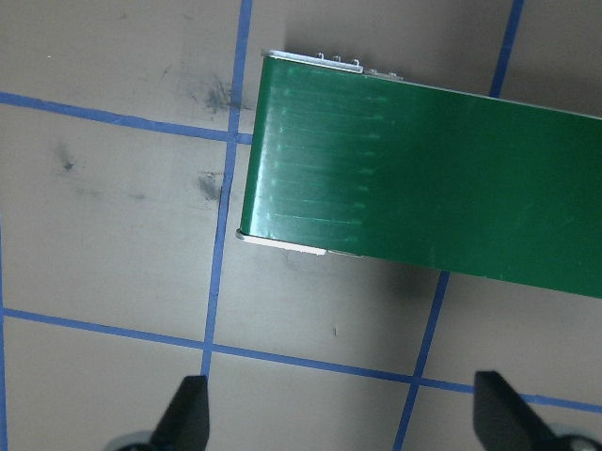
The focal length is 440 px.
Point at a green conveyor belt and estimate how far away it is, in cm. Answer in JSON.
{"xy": [372, 166], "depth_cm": 37.1}
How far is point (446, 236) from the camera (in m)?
0.383
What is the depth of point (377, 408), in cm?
51.3
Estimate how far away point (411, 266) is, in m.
0.464
